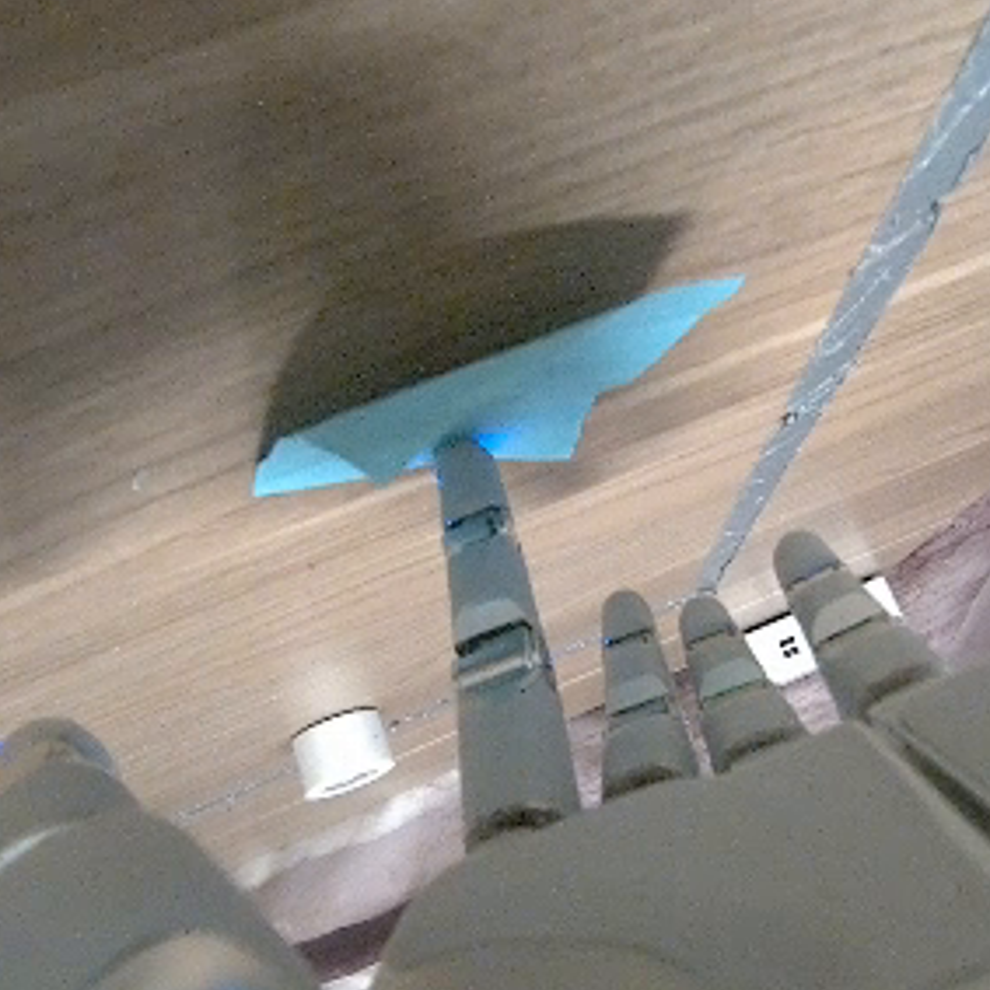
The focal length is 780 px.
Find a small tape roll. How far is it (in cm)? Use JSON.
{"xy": [348, 760], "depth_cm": 34.1}
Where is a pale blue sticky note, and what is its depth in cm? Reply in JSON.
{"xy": [515, 397], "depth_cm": 16.1}
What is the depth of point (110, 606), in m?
0.178
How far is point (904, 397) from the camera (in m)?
0.269
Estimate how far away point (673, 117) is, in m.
0.115
